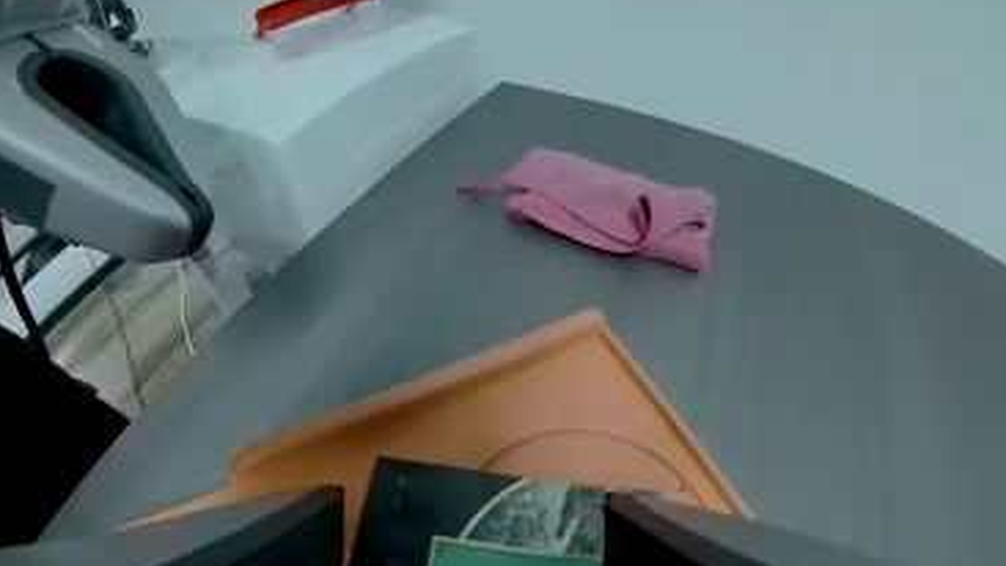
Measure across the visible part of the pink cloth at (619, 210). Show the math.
True size ≈ 15.7 cm
Endpoints: (499, 178), (711, 236)
Apparent size = sqrt((711 - 499)^2 + (236 - 178)^2) = 220 px
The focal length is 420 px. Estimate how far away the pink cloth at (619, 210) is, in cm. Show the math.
Depth = focal length * true size / apparent size = 420 * 15.7 / 220 = 30.0 cm
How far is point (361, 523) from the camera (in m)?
0.105
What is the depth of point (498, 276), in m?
0.265
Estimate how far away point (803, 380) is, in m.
0.208
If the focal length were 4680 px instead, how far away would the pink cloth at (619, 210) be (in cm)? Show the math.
Depth = focal length * true size / apparent size = 4680 * 15.7 / 220 = 334.0 cm
